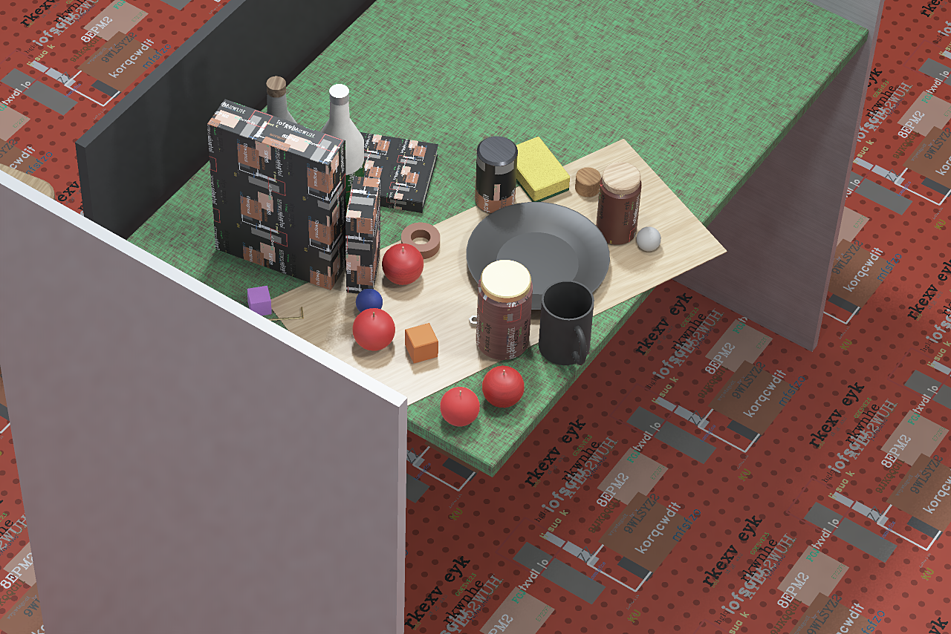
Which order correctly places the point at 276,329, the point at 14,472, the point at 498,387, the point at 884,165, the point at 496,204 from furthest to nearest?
1. the point at 884,165
2. the point at 14,472
3. the point at 496,204
4. the point at 498,387
5. the point at 276,329

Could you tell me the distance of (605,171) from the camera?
4348mm

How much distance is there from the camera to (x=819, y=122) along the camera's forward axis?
16.402ft

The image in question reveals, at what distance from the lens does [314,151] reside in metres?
4.144

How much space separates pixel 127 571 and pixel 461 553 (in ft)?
2.707

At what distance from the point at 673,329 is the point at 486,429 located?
53.23 inches

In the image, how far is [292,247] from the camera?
431.0cm

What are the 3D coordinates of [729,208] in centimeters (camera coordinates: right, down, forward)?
(49.2, -21.1, 530.5)

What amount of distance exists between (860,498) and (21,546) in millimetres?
1586

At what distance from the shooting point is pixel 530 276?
437.5 cm

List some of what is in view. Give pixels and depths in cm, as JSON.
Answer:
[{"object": "mug", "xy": [566, 322], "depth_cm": 418.5}, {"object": "ball", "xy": [368, 300], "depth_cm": 428.6}]

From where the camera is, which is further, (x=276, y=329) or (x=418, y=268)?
(x=418, y=268)

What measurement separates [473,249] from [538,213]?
0.135 metres

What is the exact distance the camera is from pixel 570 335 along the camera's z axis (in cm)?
420.8

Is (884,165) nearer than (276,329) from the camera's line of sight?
No

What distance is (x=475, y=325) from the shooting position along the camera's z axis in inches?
169.54

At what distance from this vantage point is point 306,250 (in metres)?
4.300

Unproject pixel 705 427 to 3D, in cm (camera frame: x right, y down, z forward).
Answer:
(44.7, 21.4, 531.3)
